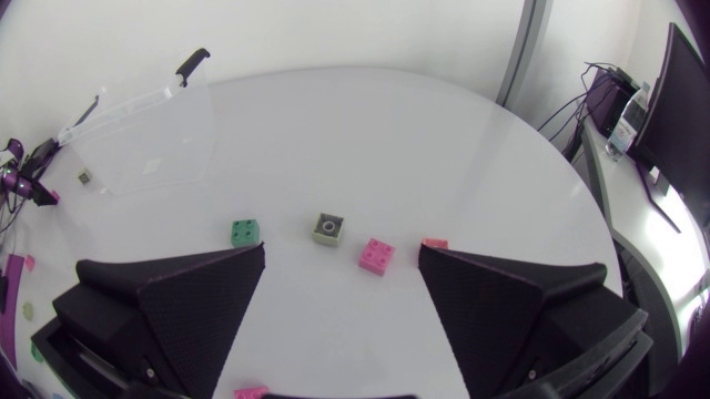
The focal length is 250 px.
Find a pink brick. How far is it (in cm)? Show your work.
Location: (378, 253)
Edges: (364, 250), (388, 262)
Apparent size = √((388 − 364)² + (262 − 250)²) = 27 px
Physical size ≈ 2.9 cm
Depth = focal length × physical size ÷ apparent size = 250 × 2.9 ÷ 27 = 26.9 cm
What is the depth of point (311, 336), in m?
0.227
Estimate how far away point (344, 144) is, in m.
0.421
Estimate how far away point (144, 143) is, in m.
0.252
